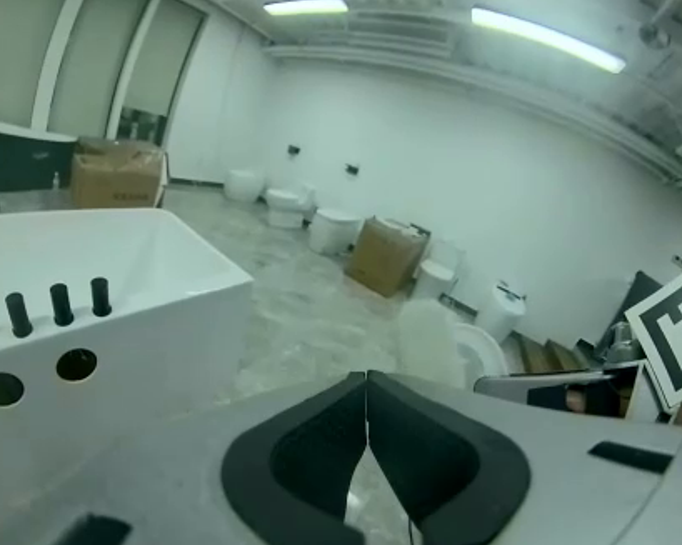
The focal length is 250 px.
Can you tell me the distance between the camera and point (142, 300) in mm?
586

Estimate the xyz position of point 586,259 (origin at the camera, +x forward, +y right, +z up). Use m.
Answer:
(2.110, 2.745, 0.087)

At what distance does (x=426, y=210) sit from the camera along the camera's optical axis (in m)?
2.952

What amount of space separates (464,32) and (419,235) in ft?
7.476

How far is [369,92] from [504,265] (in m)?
2.921

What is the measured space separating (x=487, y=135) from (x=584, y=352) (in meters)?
2.752

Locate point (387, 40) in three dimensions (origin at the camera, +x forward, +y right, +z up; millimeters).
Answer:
(2185, 496, 2667)

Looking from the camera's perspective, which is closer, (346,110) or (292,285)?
(292,285)

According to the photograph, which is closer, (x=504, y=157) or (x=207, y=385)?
(x=207, y=385)

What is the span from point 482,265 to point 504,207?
73.5 centimetres

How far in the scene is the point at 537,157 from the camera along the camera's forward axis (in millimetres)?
2181

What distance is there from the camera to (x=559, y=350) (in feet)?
7.335

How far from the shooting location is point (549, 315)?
2415 millimetres

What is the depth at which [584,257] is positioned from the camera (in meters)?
2.118

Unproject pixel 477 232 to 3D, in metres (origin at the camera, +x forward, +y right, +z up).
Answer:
(2.692, 1.607, 0.454)

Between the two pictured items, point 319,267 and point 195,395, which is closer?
point 195,395

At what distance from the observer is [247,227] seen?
2919mm

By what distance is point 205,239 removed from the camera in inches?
88.99

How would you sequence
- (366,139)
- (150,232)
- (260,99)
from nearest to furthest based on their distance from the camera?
(150,232)
(366,139)
(260,99)

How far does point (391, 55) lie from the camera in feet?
7.697

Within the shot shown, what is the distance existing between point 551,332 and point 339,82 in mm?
4475

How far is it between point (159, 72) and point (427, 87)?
143.34 inches

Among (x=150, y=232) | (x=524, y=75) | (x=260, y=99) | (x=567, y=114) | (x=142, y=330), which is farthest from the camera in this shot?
(x=260, y=99)
